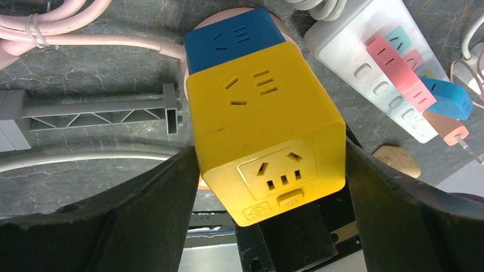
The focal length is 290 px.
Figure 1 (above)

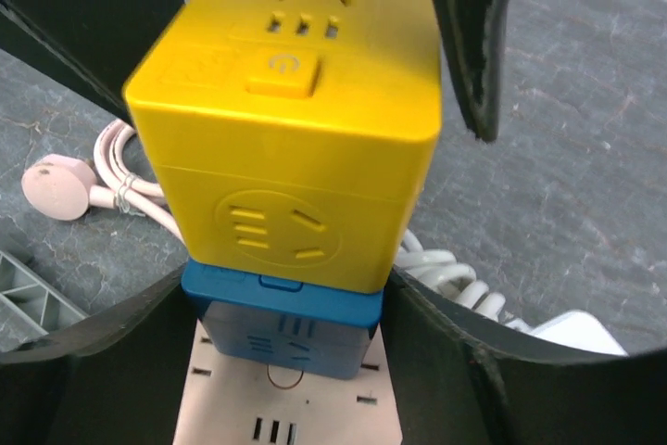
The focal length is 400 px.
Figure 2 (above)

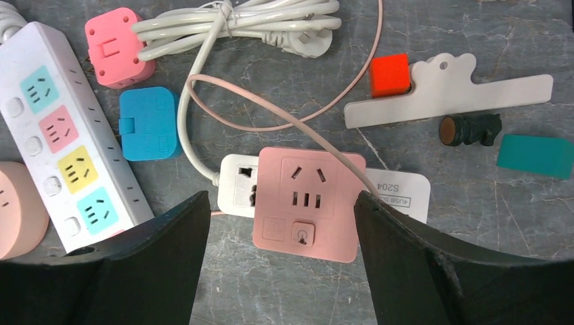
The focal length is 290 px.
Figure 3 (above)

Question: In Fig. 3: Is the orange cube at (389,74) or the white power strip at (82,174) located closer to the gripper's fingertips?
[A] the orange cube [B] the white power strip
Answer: A

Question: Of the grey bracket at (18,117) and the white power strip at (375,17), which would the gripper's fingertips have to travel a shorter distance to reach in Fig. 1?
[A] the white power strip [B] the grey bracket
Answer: A

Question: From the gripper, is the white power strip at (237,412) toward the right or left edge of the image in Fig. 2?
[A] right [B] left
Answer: B

